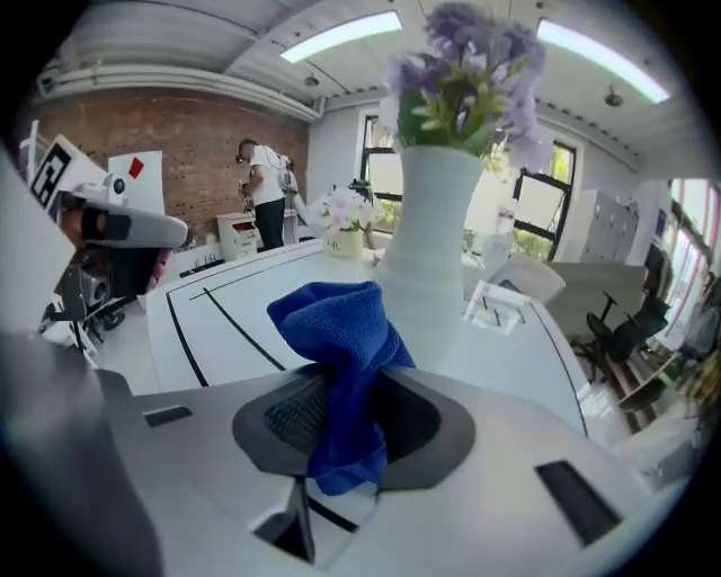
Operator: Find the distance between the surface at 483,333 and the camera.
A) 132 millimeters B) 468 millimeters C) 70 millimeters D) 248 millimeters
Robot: D
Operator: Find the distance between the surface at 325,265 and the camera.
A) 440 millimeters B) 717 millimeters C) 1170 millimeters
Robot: A
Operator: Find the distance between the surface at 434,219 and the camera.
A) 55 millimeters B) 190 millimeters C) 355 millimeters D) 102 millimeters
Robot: D
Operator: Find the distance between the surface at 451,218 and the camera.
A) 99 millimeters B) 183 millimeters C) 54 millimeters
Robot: A
